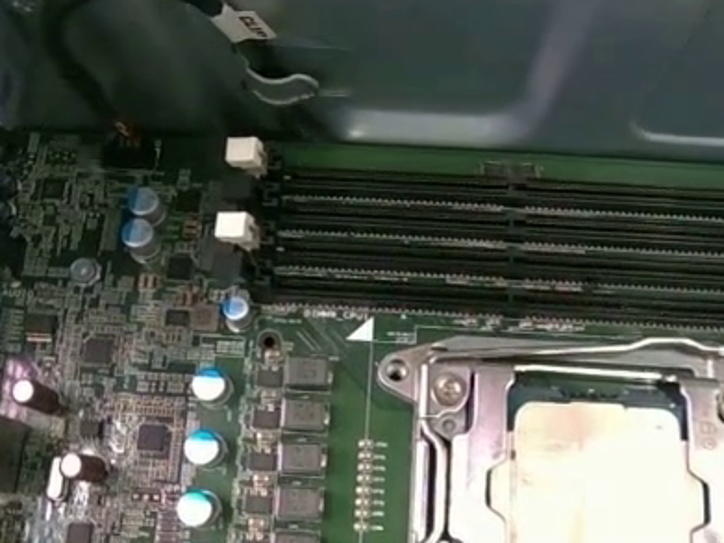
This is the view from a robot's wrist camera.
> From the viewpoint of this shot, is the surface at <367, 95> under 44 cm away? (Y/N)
Y.
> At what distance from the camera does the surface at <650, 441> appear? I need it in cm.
About 16.9 cm.
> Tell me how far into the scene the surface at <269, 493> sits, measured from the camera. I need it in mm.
About 171 mm.
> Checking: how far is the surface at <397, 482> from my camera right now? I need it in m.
About 0.173 m.
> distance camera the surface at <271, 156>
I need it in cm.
About 19.1 cm.
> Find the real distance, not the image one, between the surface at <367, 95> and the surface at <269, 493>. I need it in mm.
About 102 mm.
